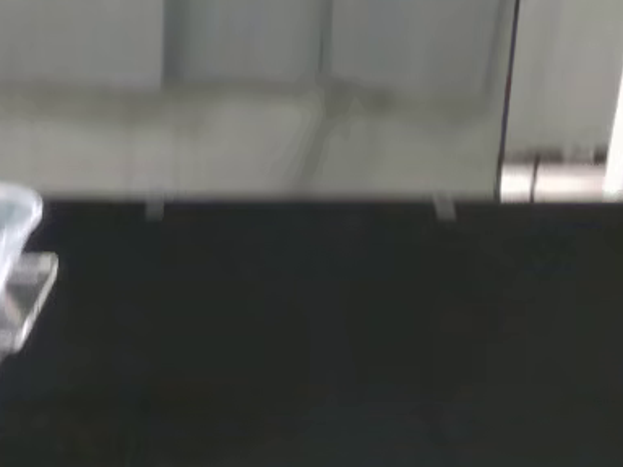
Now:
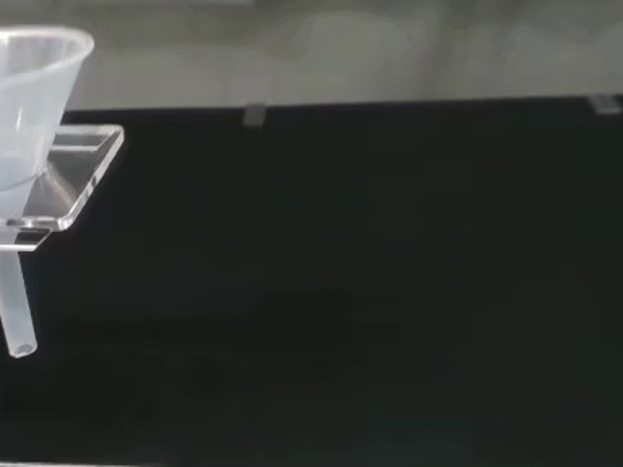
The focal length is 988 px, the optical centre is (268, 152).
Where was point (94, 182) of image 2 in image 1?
[37, 309]
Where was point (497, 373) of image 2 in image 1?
[334, 438]
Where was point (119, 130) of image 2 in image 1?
[54, 261]
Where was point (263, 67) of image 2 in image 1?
[167, 144]
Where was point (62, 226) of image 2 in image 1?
[16, 348]
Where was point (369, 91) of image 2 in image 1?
[260, 169]
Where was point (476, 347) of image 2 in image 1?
[320, 416]
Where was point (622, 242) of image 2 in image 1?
[442, 329]
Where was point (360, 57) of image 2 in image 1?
[253, 139]
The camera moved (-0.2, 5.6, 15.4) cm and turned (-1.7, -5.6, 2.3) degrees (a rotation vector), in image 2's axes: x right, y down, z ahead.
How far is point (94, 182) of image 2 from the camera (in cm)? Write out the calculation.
Match in image 1: (37, 309)
Lens distortion: small
With the camera's turn undone = (37, 309) rotated by (1.7, 5.6, -2.3) degrees = (143, 284)
Parallax in y = 284 - 182 = 102 px
Pixels from centre = 284 - 152 = 132 px
Depth = (focal length · move down - pixels from centre · move ahead) / parallax = (988 · 5.6 - 132 · 15.4) / 102 = (5532.8 - 2032.8) / 102 = 3500 / 102 = 34.3 cm
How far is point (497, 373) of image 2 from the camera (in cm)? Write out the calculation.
Match in image 1: (334, 438)
Lens distortion: small
With the camera's turn undone = (334, 438) rotated by (1.7, 5.6, -2.3) degrees = (442, 405)
Parallax in x = 442 - 497 = -55 px
Pixels from centre = 442 - 268 = 174 px
Depth = (focal length · move right - pixels from centre · move ahead) / parallax = (988 · (-0.2) - 174 · 15.4) / (-55) = (-197.6 - 2679.6) / (-55) = -2877.2 / (-55) = 52.3 cm
